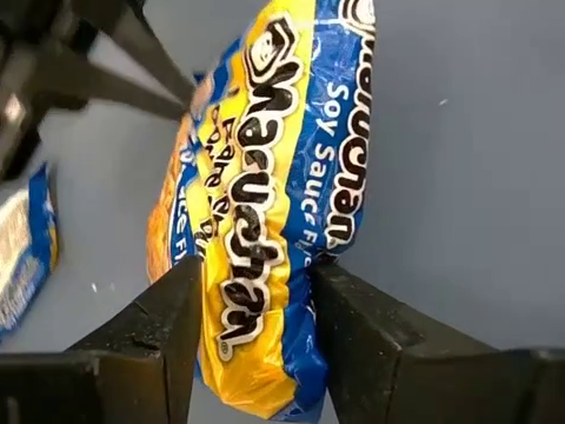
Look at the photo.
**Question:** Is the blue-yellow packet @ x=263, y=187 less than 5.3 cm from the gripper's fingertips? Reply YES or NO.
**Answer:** YES

